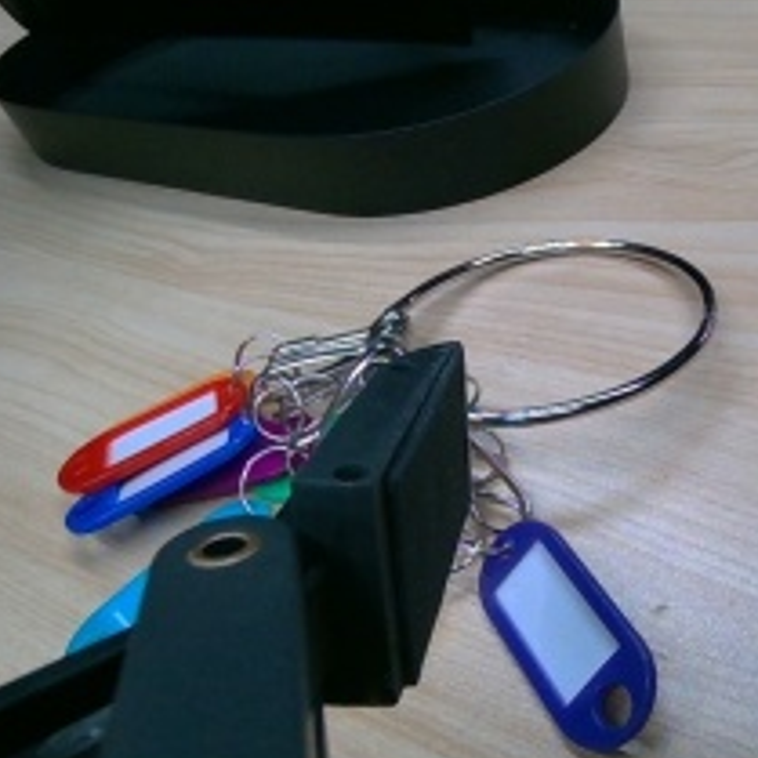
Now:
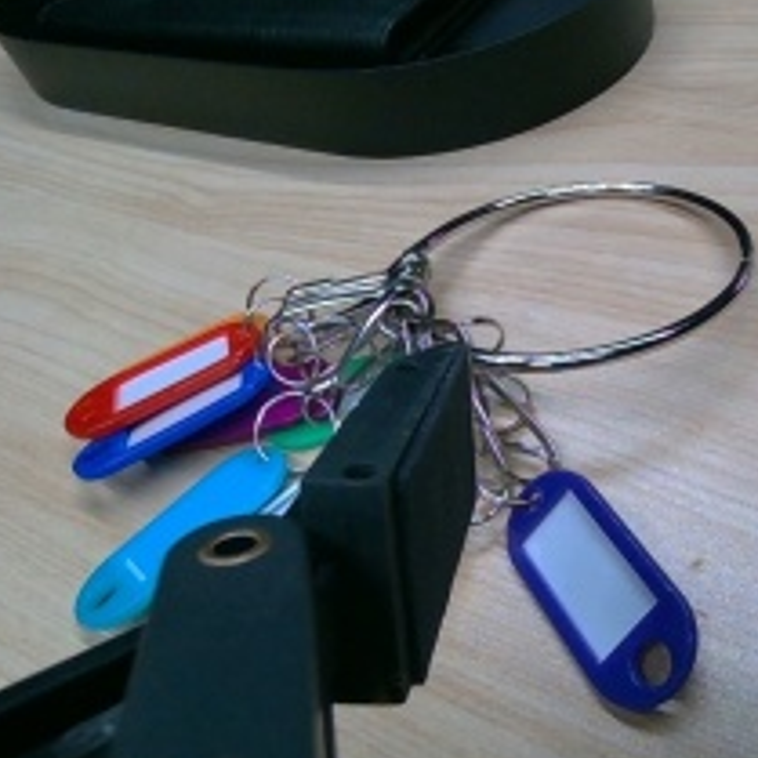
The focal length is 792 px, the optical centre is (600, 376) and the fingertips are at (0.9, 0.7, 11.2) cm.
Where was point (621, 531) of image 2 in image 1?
[586, 579]
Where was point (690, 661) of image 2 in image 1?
[650, 703]
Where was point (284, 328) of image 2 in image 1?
[270, 385]
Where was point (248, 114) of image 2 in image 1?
[240, 175]
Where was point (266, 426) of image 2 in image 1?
[251, 480]
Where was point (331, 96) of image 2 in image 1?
[320, 157]
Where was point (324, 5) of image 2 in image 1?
[313, 74]
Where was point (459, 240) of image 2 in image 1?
[438, 297]
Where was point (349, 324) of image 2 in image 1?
[332, 381]
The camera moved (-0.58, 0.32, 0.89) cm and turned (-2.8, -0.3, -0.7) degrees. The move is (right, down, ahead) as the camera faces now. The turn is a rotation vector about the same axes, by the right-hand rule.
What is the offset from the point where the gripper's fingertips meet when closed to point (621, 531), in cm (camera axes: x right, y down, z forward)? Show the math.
In image 1: (586, 579)
Lens distortion: small
Corrected for the turn = (586, 579) rotated by (2.8, 0.3, 0.7) degrees = (588, 538)
Disparity in x = 588 − 621 = -33 px
Pixels from centre = 588 − 600 = -12 px
Depth = (focal length × move right − pixels from centre × move ahead) / disparity = (792 × (-0.58) − (-12) × 0.89) / (-33) = (-459.36 − (-10.68)) / (-33) = -448.68 / (-33) = 13.6 cm
Right of the camera = (x − centre x) × depth / focal length = (621 − 600) × 13.6 / 792 = 0.4 cm
Down from the camera = (y − centre y) × depth / focal length = (531 − 376) × 13.6 / 792 = 2.7 cm
From the fingertips = (right, down, depth) − fingertips = (0.4, 2.7, 13.6) − (0.9, 0.7, 11.2) = (-0.5, 2.0, 2.4) cm
Is that point where the fingertips would close? no
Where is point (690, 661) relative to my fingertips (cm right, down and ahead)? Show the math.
In image 1: (650, 703)
Lens distortion: small
Corrected for the turn = (650, 703) rotated by (2.8, 0.3, 0.7) degrees = (650, 659)
Disparity in x = 650 − 690 = -40 px
Pixels from centre = 650 − 600 = 50 px
Depth = (focal length × move right − pixels from centre × move ahead) / disparity = (792 × (-0.58) − 50 × 0.89) / (-40) = (-459.36 − 44.5) / (-40) = -503.86 / (-40) = 12.6 cm
Right of the camera = (x − centre x) × depth / focal length = (690 − 600) × 12.6 / 792 = 1.4 cm
Down from the camera = (y − centre y) × depth / focal length = (661 − 376) × 12.6 / 792 = 4.5 cm
From the fingertips = (right, down, depth) − fingertips = (1.4, 4.5, 12.6) − (0.9, 0.7, 11.2) = (0.5, 3.8, 1.4) cm
Is that point where the fingertips would close? no
